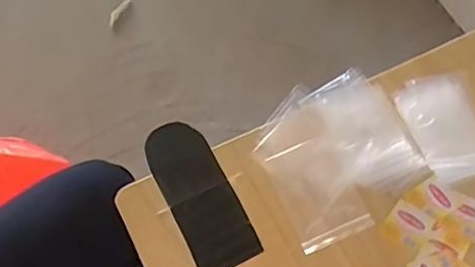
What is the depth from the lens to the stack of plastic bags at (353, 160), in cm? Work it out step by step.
Edges: (296, 87), (370, 227)
True span across the view ≈ 15.4 cm
Apparent span = √((370 - 296)² + (227 - 87)²) = 158 px
Focal length ≈ 570 px
Distance from the camera = focal length × true span / apparent span = 570 × 15.4 / 158 = 55.6 cm
